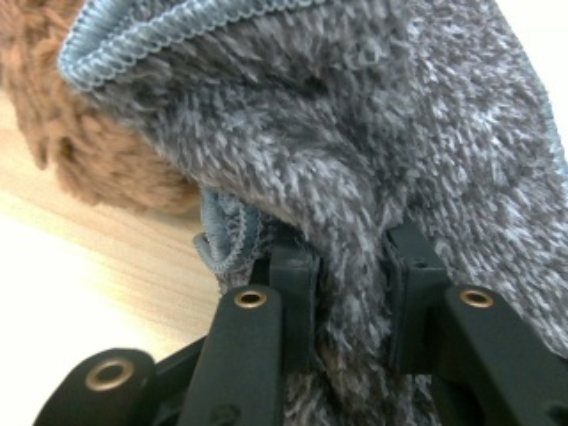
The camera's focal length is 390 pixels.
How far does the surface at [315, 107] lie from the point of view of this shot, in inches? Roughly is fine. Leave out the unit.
3
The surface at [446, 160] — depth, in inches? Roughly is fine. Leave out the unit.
4
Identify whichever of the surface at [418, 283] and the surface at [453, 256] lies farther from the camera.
surface at [453, 256]
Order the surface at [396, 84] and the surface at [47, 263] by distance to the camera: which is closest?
surface at [396, 84]
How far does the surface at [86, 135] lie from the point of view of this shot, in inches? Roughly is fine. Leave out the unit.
4
